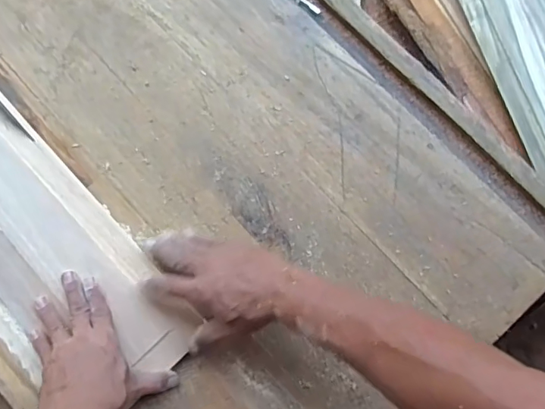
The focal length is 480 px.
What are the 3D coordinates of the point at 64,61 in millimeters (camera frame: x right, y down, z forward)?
(-263, -181, 618)

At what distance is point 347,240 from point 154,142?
263mm

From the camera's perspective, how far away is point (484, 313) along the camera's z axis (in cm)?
53.8

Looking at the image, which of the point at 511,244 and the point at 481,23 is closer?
the point at 511,244

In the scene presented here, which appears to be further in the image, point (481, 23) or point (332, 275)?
point (481, 23)

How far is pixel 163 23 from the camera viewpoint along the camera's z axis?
0.620 meters

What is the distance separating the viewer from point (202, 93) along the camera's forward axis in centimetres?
59.9

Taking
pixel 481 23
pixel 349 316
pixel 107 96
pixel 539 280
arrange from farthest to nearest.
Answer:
pixel 481 23 > pixel 107 96 > pixel 539 280 > pixel 349 316

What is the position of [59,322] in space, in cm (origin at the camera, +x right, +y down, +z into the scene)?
(-23.3, 12.9, 54.1)

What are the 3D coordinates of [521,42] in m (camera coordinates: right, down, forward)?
(0.402, -0.260, 0.761)

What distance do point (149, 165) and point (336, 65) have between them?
0.261 meters

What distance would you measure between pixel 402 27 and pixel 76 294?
0.678m

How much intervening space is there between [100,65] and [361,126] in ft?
1.106

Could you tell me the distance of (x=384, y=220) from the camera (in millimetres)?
562

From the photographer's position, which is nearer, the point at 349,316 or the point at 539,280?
the point at 349,316

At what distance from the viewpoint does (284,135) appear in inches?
23.02

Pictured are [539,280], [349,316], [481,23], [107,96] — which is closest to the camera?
[349,316]

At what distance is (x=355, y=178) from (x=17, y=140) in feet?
1.336

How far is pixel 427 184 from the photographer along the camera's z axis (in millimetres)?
567

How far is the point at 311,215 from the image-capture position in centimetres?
56.7

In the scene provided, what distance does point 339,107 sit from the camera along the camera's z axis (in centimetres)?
58.8

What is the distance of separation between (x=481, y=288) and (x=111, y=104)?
0.494 m

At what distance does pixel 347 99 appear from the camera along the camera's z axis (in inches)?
23.21
